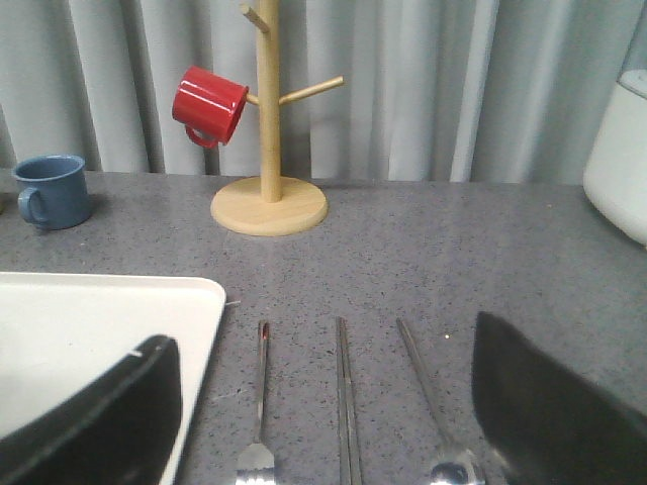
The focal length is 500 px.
The side of the gripper that the fork is on is the left.
The TCP must translate sideways to align with the tray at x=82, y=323, by 21.4 cm to the left.
Pointing the fingers straight at the spoon calls for a shift of 7.8 cm to the right and 18.3 cm down.
The fingertips would come level with the spoon after a forward move of 20.8 cm.
Along where the gripper points, the separation between its tips and the chopsticks is 20.6 cm.
